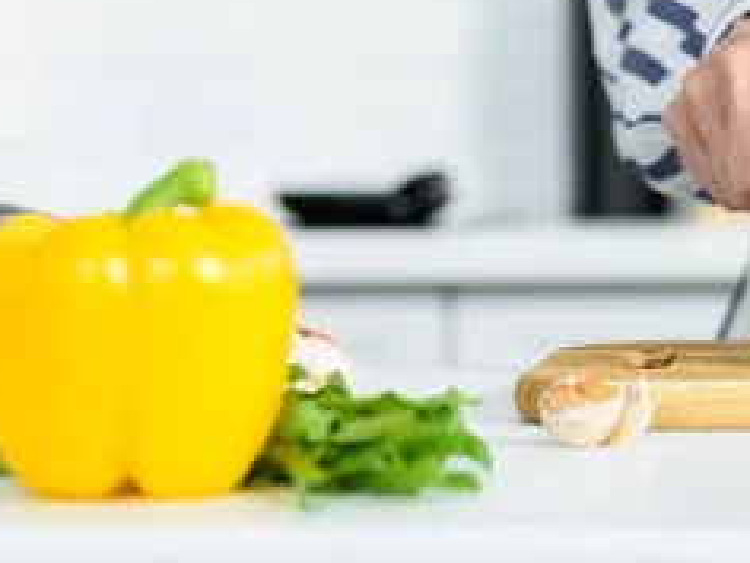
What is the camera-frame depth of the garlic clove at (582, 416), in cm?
134.0
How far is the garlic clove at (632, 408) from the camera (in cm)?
135.3
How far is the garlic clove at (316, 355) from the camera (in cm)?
139.0
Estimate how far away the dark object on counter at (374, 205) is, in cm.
298.8
